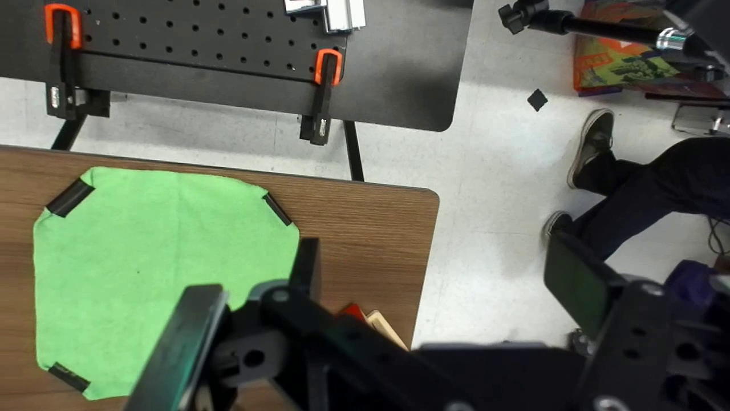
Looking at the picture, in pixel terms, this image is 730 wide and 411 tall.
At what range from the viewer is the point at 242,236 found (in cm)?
52.3

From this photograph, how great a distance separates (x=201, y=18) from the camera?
1.419 feet

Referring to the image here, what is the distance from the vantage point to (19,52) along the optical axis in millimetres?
414

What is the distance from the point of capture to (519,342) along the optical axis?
151.5 cm

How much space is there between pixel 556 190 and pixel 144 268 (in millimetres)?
1256

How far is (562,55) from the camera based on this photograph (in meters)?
1.26

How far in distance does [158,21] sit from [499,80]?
1.03 meters

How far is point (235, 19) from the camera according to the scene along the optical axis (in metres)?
0.44

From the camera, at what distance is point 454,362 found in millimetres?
89

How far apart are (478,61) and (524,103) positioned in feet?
0.66

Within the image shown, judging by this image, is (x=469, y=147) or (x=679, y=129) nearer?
(x=469, y=147)

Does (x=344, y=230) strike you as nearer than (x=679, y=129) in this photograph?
Yes

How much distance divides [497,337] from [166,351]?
155.0 centimetres

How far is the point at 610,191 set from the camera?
1284 millimetres

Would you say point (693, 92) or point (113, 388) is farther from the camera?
point (693, 92)

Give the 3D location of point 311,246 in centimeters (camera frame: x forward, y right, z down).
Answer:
(14.5, -1.9, 1.4)

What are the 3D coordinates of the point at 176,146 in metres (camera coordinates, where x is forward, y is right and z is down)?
(1.091, -0.491, -0.155)
